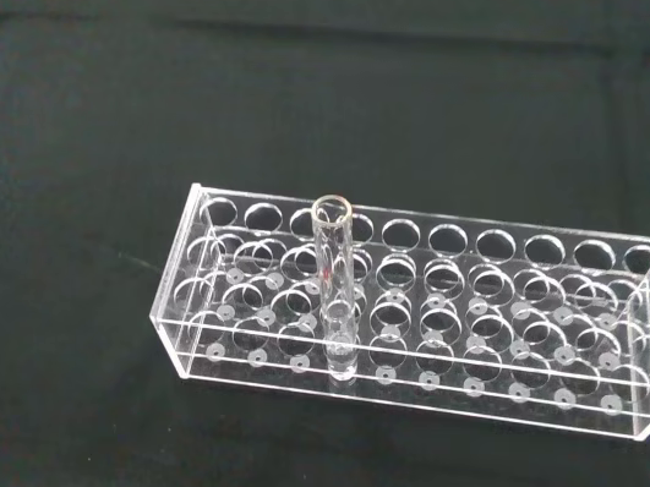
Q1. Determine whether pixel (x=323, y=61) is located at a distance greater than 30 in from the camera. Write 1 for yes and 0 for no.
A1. 0

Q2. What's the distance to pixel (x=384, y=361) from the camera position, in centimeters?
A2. ~39.2 cm

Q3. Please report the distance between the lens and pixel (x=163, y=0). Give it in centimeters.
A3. ~58.8 cm

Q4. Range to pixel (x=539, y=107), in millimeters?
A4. ~517 mm

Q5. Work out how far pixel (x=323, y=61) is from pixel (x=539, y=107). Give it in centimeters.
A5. ~15.7 cm

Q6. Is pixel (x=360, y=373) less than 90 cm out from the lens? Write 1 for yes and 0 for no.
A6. 1

